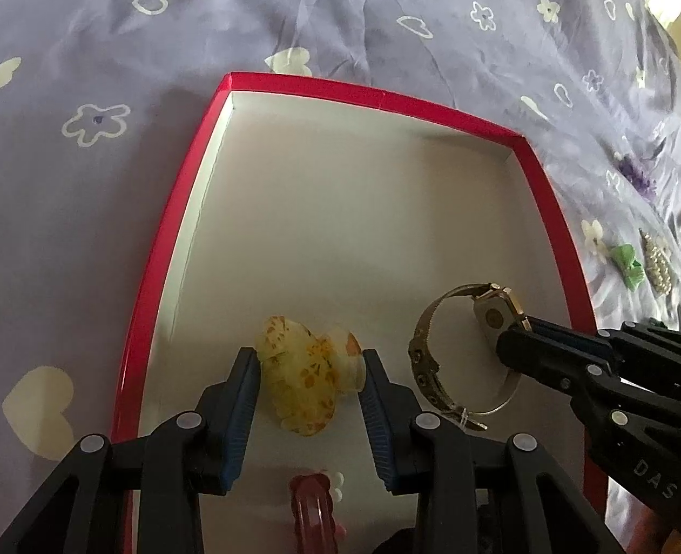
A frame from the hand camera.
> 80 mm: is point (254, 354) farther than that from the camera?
yes
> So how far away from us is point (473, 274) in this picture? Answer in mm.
169 mm or so.
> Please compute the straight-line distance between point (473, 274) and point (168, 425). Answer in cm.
Just about 15.6 cm.
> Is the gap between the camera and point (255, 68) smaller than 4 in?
no
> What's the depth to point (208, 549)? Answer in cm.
Approximately 8.7 cm.
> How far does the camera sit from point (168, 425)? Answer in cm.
That's 7.1 cm.
